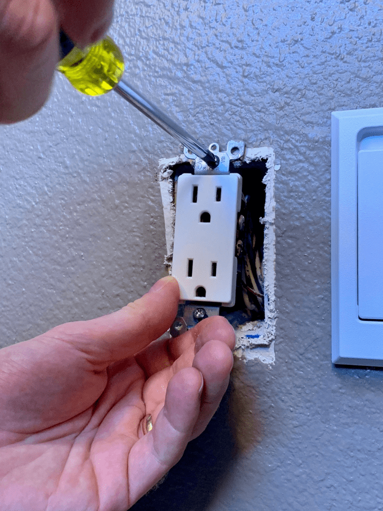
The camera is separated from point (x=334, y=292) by 346 mm.
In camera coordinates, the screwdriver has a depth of 278 mm.
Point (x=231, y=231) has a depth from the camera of 358 mm.
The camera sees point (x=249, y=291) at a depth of 385 mm.
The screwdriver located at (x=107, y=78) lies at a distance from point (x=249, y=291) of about 182 mm.
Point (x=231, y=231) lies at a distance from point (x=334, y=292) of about 79 mm.
